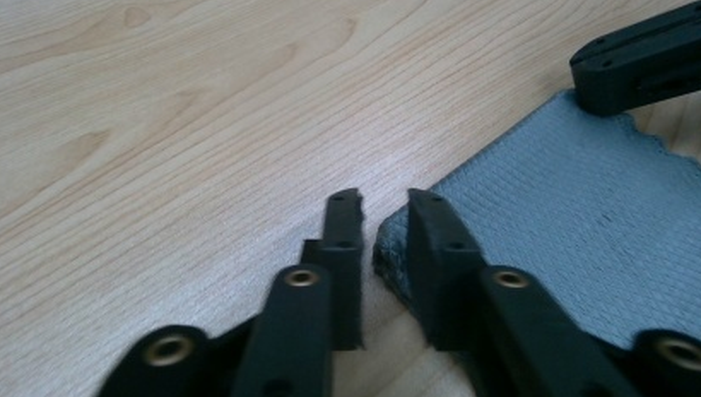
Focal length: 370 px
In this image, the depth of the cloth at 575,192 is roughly 130mm.
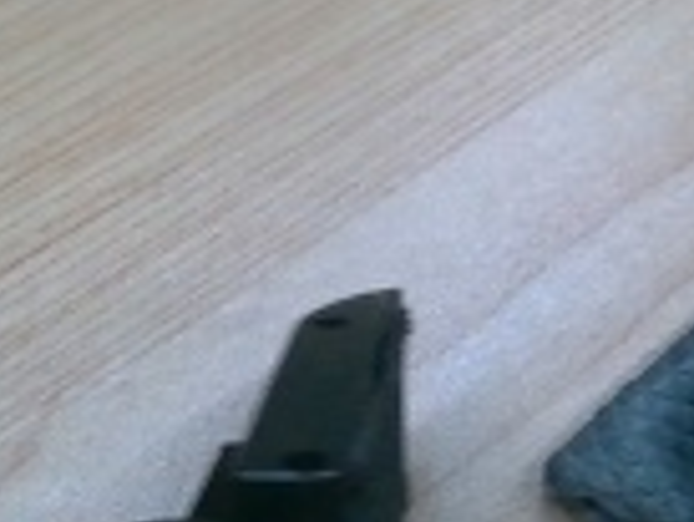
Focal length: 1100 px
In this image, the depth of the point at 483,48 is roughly 140mm.
